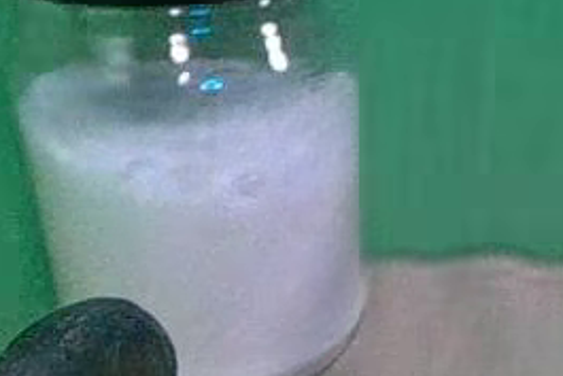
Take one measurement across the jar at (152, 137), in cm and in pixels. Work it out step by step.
Actual size ~ 10.0 cm
Edge pixels: (26, 150), (356, 118)
Size in the image = sqrt((356 - 26)**2 + (150 - 118)**2) = 332 px
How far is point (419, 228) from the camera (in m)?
0.359
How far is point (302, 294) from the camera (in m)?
0.278
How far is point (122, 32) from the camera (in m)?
0.224
